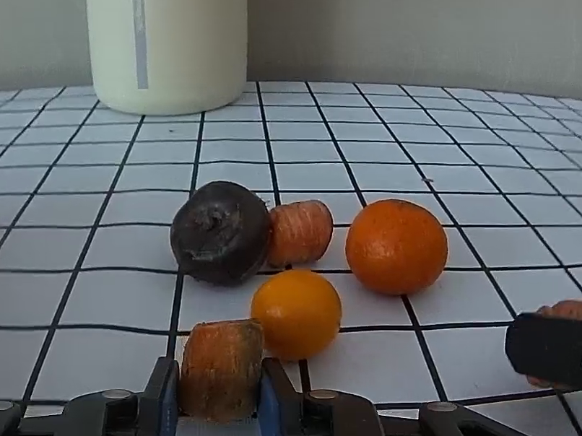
Taking the top-left corner as the origin, which would have the minimum y pixel coordinate, the dark fruit @ (220,235) or the small orange @ (297,307)?
The dark fruit
Would the small orange @ (297,307) have a smaller row number than the dark fruit @ (220,235) in an image array where row 0 is the top?
No
